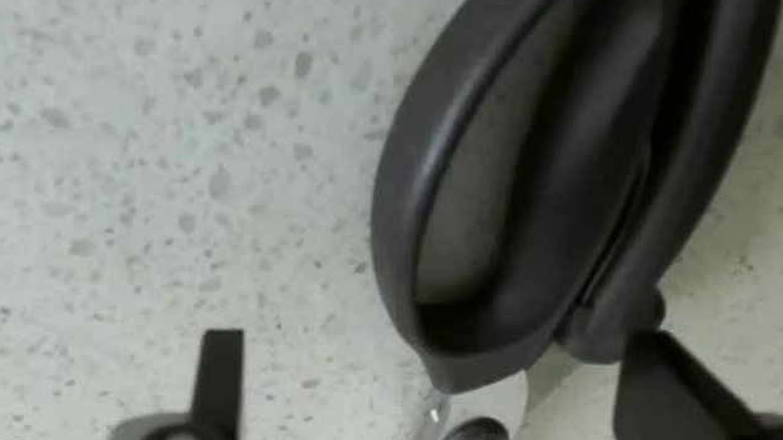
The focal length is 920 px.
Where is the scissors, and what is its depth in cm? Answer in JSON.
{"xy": [583, 85], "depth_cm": 16.0}
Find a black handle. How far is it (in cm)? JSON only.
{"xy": [478, 335], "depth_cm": 19.6}
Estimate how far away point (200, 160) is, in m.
0.168
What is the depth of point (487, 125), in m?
0.168
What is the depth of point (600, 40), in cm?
15.5
